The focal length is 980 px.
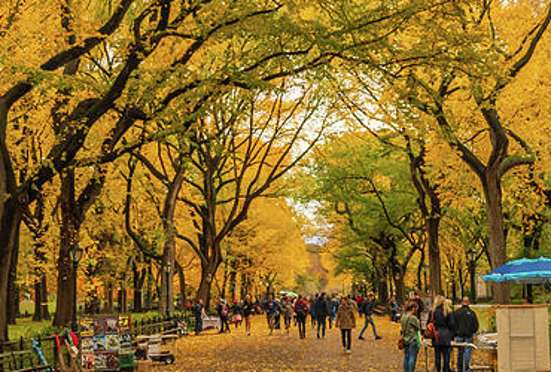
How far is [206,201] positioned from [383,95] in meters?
14.1

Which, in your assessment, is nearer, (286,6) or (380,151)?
(286,6)

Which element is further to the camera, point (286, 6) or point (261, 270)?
point (261, 270)

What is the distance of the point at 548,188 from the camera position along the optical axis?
36565 millimetres

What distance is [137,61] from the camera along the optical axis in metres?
20.7

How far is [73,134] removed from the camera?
21629mm

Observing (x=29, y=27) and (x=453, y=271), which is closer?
(x=29, y=27)

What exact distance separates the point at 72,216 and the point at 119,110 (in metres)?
4.18

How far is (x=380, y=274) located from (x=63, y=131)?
177ft

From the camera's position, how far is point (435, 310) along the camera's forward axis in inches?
782

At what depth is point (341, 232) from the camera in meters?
64.6

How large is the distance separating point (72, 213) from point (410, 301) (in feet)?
33.7

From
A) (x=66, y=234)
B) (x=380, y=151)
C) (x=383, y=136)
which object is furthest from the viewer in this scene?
(x=380, y=151)

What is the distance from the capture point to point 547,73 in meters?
33.5

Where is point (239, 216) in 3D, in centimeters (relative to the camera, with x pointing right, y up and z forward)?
(-161, -133, 4375)

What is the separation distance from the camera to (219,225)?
59807mm

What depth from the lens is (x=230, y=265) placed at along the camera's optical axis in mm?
65685

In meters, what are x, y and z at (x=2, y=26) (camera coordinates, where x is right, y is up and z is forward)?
(-7.53, 4.42, 26.98)

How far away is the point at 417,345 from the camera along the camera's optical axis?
62.5 feet

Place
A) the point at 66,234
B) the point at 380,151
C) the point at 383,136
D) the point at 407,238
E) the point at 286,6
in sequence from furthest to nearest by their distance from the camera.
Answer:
1. the point at 407,238
2. the point at 380,151
3. the point at 383,136
4. the point at 66,234
5. the point at 286,6

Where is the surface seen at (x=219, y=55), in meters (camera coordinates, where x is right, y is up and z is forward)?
(-1.66, 3.88, 29.11)

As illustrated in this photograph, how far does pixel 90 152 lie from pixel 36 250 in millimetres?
13396

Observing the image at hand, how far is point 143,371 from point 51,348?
4.26 meters
